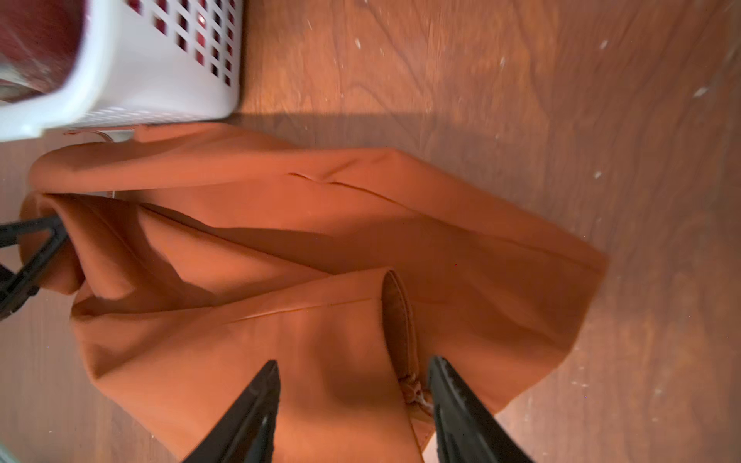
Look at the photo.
Between the basket seen at (131, 80) and the image centre, which has the larger pixel x-coordinate, the object or the centre? the centre
Dragging the basket seen at (131, 80) to the left in the image: toward the centre or away from the centre? away from the centre
